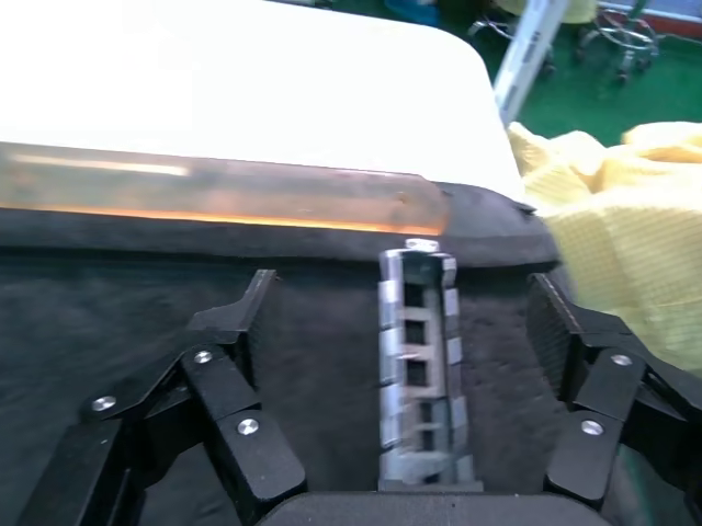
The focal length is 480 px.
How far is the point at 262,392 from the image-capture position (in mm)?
208

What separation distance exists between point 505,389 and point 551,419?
25 mm

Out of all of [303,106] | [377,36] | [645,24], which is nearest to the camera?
[303,106]

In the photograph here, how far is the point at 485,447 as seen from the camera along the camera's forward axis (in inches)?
8.20

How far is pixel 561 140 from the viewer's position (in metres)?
0.47

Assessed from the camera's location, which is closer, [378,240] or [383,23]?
[378,240]

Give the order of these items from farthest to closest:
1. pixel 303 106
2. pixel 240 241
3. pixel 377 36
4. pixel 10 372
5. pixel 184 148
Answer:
pixel 377 36 > pixel 303 106 > pixel 184 148 > pixel 240 241 > pixel 10 372

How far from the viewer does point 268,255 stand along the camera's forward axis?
0.795 ft

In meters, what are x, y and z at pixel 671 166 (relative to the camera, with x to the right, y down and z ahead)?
(0.266, -0.081, 0.379)

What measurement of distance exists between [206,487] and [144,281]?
0.10 m

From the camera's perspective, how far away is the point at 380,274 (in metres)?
0.25

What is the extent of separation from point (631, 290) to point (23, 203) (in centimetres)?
37.5

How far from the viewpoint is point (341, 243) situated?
0.829 ft

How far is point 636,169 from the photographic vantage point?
15.85 inches

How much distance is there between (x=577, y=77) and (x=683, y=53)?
837mm

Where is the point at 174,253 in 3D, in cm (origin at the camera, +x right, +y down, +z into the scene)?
(-8.5, -0.4, 23.8)

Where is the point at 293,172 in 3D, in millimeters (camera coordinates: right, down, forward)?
(-33, -53, 283)

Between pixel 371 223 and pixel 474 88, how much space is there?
0.20 metres

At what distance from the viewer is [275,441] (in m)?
0.08

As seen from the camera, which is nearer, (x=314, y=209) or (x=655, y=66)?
(x=314, y=209)

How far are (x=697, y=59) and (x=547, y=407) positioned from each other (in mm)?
2978

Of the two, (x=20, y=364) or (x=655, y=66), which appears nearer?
(x=20, y=364)

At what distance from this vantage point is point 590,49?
2.24m
